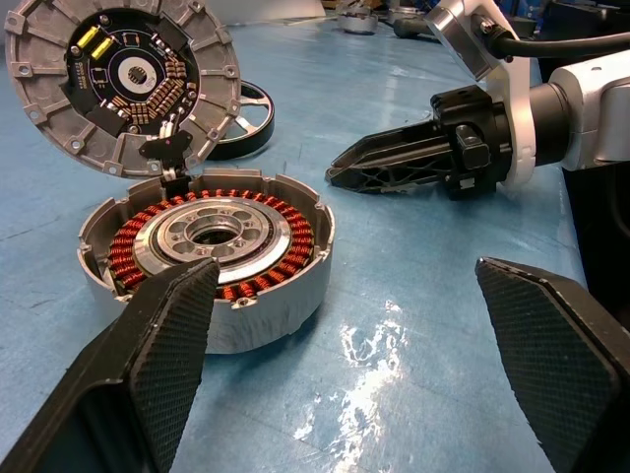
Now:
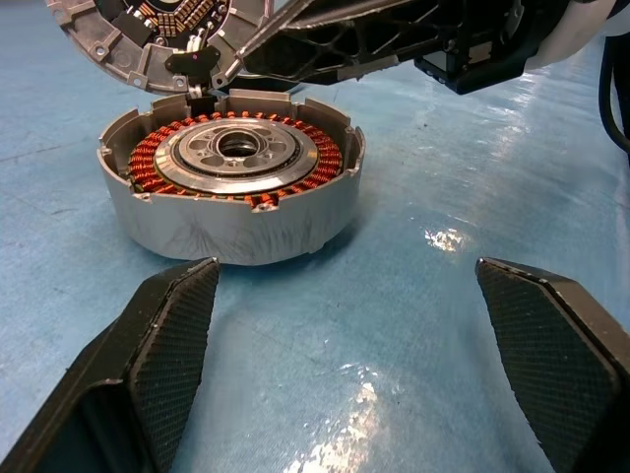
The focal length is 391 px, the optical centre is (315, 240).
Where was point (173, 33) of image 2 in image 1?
[146, 120]
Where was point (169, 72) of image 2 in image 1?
[144, 158]
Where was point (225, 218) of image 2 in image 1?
hidden
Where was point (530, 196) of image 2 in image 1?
[485, 248]
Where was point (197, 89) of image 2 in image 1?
[171, 171]
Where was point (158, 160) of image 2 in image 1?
[137, 251]
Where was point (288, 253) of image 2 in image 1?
[271, 336]
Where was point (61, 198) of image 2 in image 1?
[38, 288]
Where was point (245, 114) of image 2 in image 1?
[219, 192]
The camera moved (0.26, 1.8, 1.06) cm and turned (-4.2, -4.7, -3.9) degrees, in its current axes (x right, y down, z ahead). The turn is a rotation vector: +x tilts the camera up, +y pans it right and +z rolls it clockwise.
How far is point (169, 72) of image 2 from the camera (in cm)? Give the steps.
Same point in image 1: (144, 158)
Lens distortion: small
Without the rotation = (144, 158) rotated by (4.2, 4.7, 3.9) degrees = (185, 120)
Shift in y = 120 - 72 = 48 px
Pixels from centre = 120 - 240 = -120 px
Depth = (focal length * move down - pixels from centre * move ahead) / shift = (391 * 1.8 - (-120) * 1.06) / 48 = (703.8 - (-127.2)) / 48 = 831 / 48 = 17.3 cm
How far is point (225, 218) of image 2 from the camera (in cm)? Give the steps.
Same point in image 1: hidden, so can't triangulate
Depth ~ 11.2 cm
